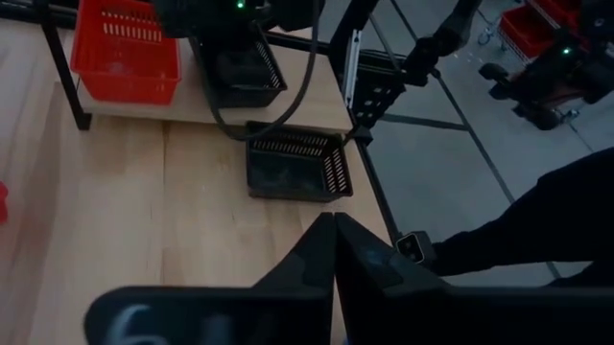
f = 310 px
Tell me: the surface at [442, 147] or the black basket located at [240, 71], which is nearer the camera? Tell me briefly. -> The black basket located at [240, 71] is nearer the lens.
More than 30 in between the camera and the board located at [312, 107]? -> No.
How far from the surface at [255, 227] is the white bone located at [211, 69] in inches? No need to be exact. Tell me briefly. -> There isn't a white bone in this view.
